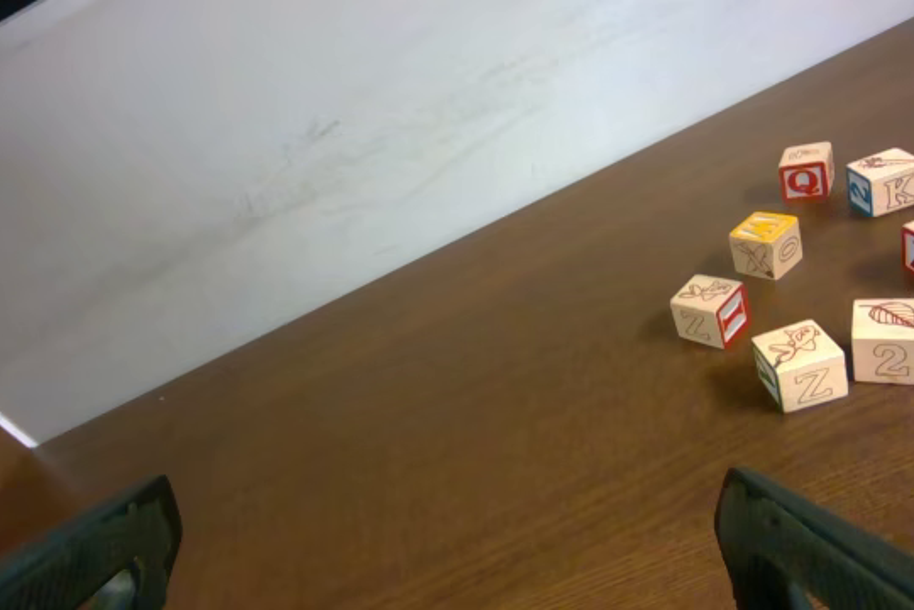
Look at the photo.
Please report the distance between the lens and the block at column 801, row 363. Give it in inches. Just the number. 10.3
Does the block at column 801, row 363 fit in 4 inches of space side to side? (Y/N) Y
